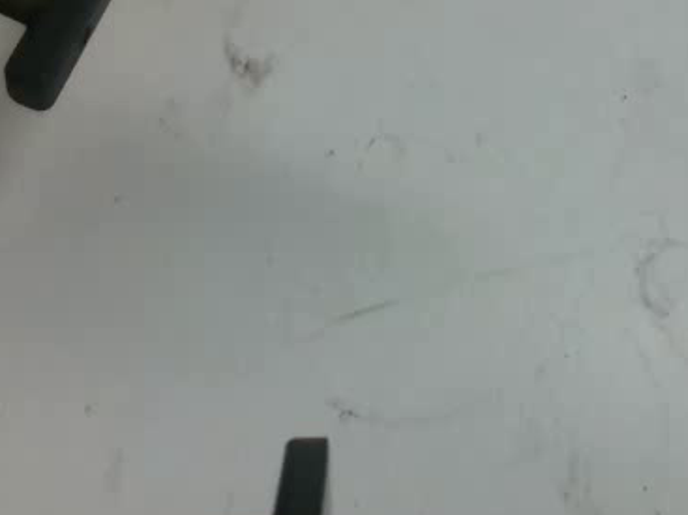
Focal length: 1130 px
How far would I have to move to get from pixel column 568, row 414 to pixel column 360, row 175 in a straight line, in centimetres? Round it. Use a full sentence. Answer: The actual distance between pixel column 568, row 414 and pixel column 360, row 175 is close to 12 centimetres.
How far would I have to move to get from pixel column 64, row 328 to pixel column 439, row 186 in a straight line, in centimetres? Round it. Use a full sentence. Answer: The actual distance between pixel column 64, row 328 and pixel column 439, row 186 is close to 15 centimetres.
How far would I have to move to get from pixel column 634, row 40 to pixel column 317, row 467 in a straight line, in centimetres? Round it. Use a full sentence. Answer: The actual distance between pixel column 634, row 40 and pixel column 317, row 467 is close to 35 centimetres.
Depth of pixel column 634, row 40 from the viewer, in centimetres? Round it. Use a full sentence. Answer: The camera sees pixel column 634, row 40 at a depth of 47 centimetres.
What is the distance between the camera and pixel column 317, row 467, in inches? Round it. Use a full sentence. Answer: Pixel column 317, row 467 sits 6 inches from the camera.
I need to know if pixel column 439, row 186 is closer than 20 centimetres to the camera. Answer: no
